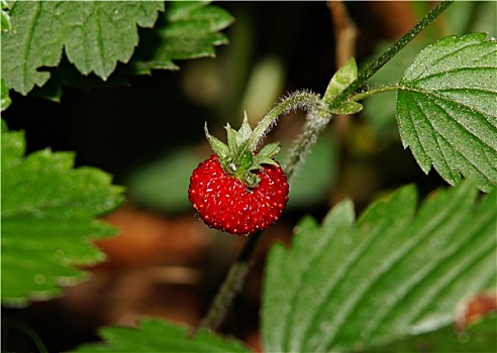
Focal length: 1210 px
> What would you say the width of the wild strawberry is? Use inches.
0.5 inches
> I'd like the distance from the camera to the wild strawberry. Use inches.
6.1 inches
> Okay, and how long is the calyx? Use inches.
0.4 inches
